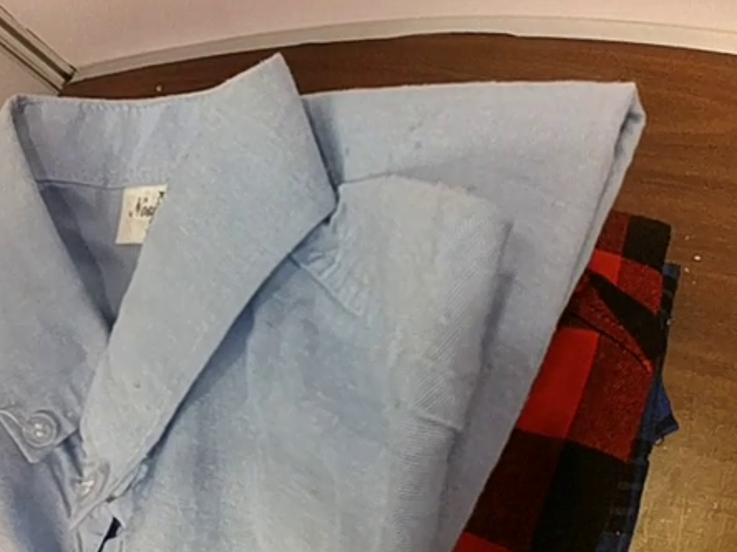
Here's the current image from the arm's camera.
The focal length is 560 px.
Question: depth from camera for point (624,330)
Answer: 16.8 cm

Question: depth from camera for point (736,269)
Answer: 23.2 cm

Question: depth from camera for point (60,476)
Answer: 15.2 cm

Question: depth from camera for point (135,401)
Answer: 13.5 cm

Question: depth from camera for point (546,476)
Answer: 15.7 cm

